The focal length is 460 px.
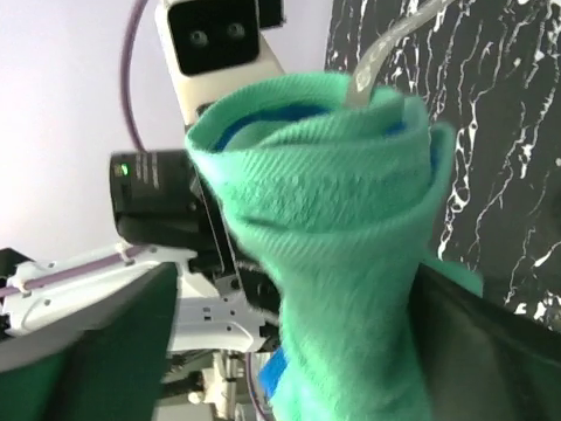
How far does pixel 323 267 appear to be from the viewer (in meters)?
0.110

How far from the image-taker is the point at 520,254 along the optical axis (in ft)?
1.154

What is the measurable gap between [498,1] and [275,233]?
0.364 m

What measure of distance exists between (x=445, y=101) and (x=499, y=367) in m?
0.402

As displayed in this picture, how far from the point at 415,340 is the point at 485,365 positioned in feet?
0.162

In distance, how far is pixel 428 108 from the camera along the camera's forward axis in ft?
1.525

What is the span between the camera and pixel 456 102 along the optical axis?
0.422 m

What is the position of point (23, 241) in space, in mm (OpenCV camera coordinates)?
(-421, 51, 763)

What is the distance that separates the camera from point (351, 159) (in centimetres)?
9.9

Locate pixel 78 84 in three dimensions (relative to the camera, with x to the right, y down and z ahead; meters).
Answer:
(-0.301, -0.188, 0.690)

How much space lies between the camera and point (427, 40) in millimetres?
466

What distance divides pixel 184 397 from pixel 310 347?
5.174 ft

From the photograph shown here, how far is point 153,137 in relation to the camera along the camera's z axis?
75.2 cm

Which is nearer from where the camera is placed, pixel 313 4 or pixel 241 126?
pixel 241 126

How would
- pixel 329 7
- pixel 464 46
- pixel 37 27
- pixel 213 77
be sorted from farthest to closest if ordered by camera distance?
pixel 329 7
pixel 37 27
pixel 464 46
pixel 213 77

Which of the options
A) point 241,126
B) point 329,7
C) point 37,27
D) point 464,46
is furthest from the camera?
point 329,7

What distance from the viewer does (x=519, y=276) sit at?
13.91 inches

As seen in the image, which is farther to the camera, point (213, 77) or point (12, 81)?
point (12, 81)

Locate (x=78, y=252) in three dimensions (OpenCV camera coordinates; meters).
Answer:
(-0.346, 0.071, 0.795)

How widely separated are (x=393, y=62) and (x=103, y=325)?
1.669 feet

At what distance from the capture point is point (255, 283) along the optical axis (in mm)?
219

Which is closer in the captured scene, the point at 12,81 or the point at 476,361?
the point at 476,361

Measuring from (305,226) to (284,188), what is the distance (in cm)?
1.1
